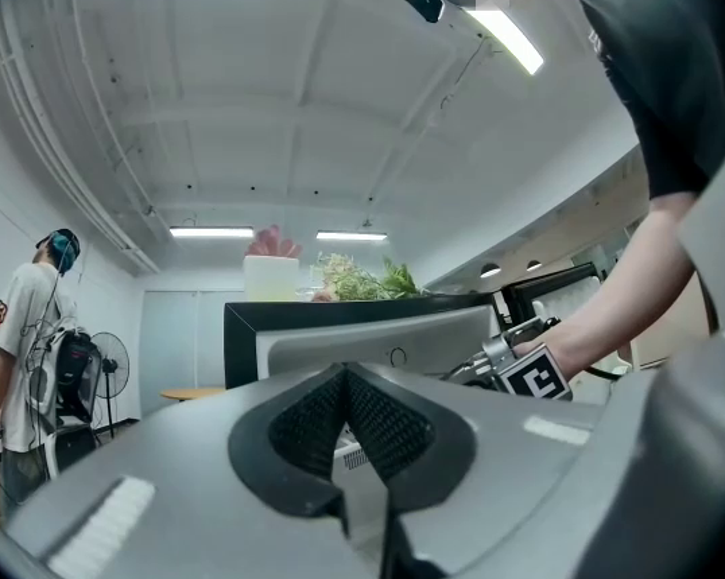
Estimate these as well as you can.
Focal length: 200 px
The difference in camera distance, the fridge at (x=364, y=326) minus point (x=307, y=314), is three centimetres.
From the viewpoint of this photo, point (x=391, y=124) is two hundred thirty-nine centimetres away.
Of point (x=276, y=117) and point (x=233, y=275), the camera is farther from point (x=233, y=275).
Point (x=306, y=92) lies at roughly one hundred seventy-four centimetres from the camera.
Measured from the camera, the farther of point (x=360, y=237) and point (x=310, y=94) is point (x=360, y=237).
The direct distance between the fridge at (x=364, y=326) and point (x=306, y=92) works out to two hundred ninety-three centimetres.
